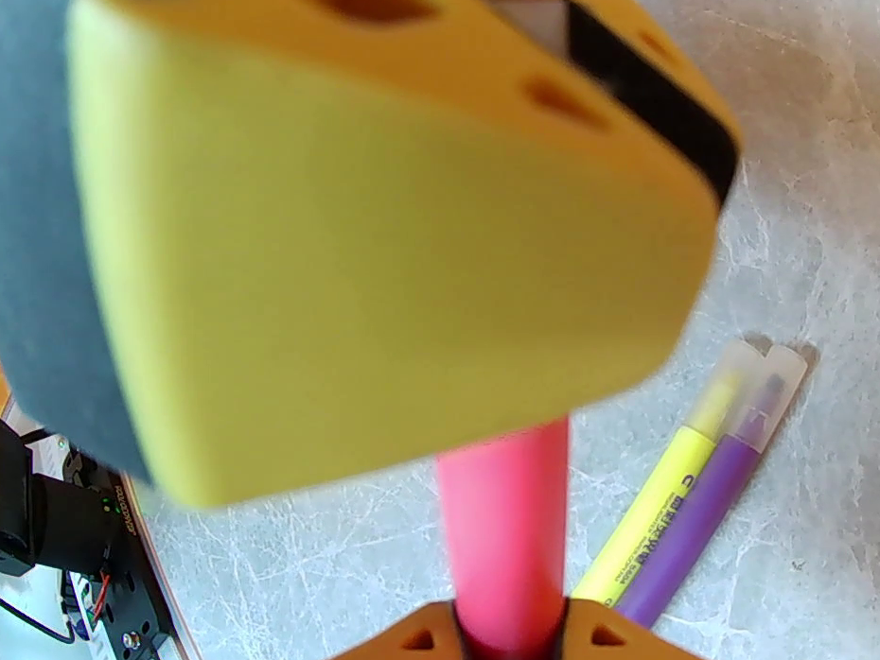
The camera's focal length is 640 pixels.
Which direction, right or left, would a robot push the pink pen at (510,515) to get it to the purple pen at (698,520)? right
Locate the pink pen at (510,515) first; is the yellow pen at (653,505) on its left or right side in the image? right
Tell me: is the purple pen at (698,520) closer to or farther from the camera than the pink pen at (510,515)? farther
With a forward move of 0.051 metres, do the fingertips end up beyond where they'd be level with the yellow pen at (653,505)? no
